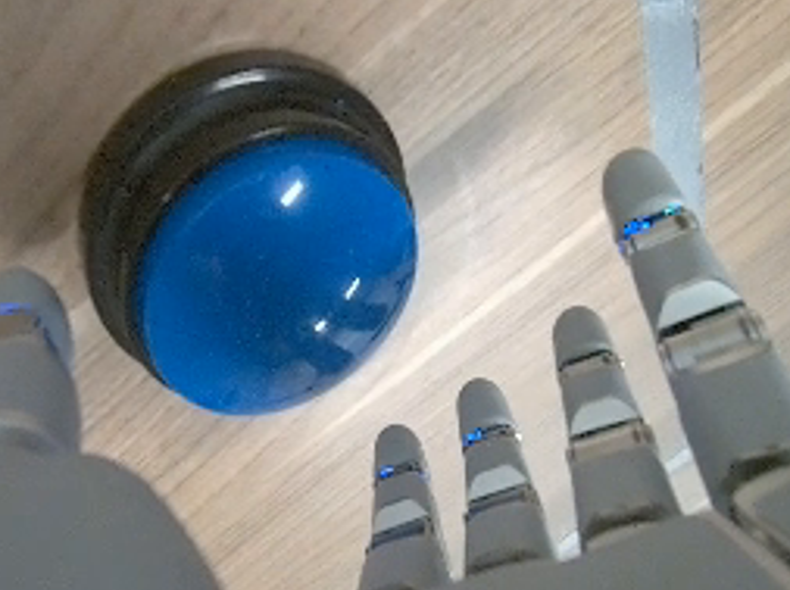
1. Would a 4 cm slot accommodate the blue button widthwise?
No.
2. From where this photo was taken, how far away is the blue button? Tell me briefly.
From the lens, the blue button is about 16 cm away.
